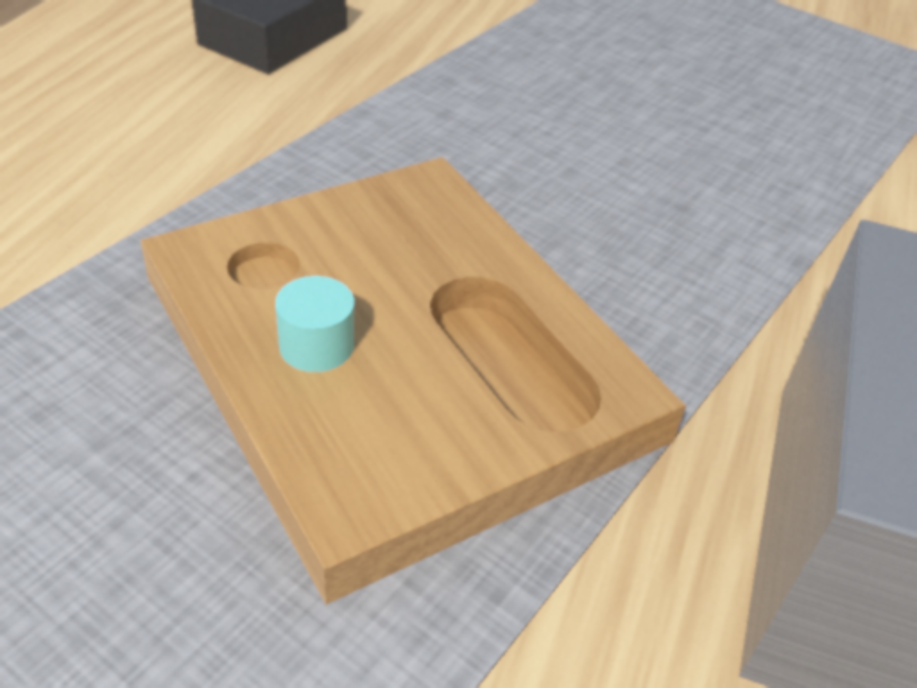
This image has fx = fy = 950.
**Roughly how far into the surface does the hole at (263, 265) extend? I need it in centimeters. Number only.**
0.7

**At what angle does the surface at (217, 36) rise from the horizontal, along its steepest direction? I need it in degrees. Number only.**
90

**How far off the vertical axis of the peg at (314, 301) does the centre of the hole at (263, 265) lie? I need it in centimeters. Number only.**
4.3

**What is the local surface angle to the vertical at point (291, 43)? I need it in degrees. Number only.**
0

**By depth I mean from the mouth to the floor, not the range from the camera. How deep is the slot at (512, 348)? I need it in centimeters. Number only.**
1.4

